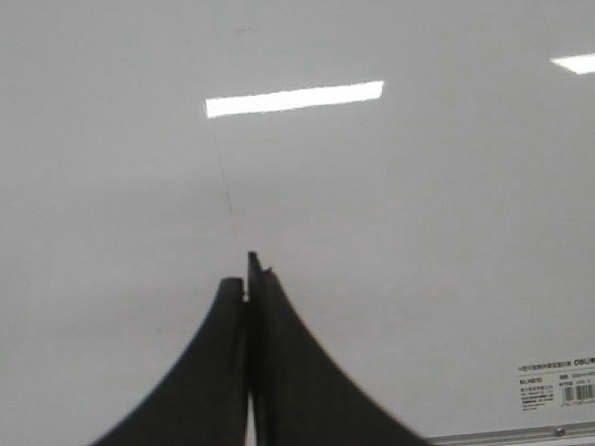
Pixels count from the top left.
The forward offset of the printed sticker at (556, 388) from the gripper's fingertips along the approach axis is 0.146 m.
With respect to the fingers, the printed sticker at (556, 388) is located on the right.
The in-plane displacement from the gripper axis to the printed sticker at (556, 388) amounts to 0.177 m right and 0.155 m down.
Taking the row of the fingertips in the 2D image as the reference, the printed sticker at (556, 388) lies below it.
